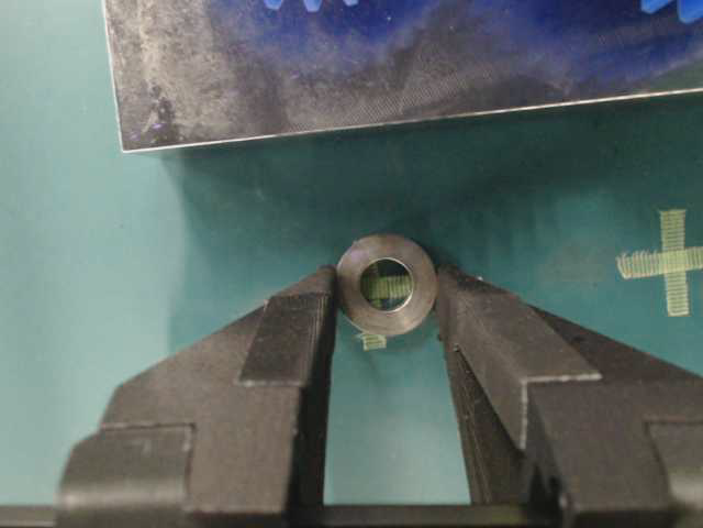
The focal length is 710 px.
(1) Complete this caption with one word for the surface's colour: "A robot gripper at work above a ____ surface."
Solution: Green
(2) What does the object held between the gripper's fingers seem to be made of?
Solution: It seems to be made of metal.
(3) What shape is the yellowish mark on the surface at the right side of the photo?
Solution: It is shaped like a cross, or plus sign.
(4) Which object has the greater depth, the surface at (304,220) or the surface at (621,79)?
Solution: surface at (304,220)
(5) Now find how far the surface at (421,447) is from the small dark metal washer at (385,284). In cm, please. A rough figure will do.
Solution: 4
